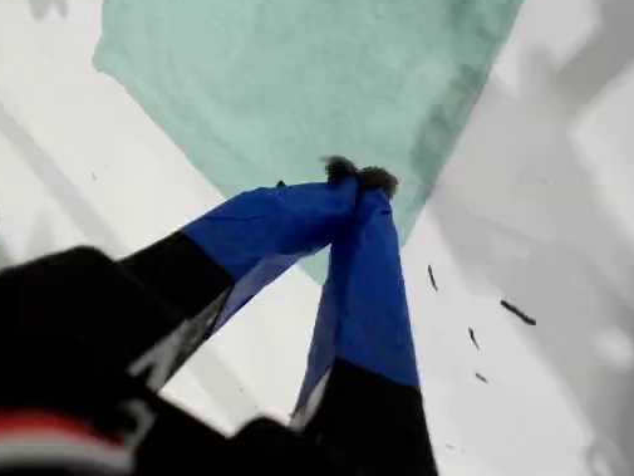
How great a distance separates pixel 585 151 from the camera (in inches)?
8.52

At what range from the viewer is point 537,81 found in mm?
223

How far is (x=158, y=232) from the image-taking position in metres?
0.412

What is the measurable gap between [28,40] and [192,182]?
0.214m

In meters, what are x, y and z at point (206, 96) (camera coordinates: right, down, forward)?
(-0.063, -0.081, 0.353)

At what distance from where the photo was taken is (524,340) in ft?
0.811

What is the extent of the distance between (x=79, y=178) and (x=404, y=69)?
0.984 feet

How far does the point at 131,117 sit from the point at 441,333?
253 millimetres

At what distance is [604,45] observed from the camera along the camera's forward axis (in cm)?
20.5

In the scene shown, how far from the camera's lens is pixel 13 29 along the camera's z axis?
49.5 centimetres

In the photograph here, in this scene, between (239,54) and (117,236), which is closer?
(239,54)

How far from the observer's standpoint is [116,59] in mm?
407

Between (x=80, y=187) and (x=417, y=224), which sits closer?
(x=417, y=224)

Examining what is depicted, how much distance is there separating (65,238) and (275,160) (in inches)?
9.92

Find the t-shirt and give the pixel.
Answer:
[309,38]

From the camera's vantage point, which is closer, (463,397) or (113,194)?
(463,397)

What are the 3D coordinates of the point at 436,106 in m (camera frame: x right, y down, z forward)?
(0.050, -0.055, 0.253)

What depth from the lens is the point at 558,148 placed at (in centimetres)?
22.3
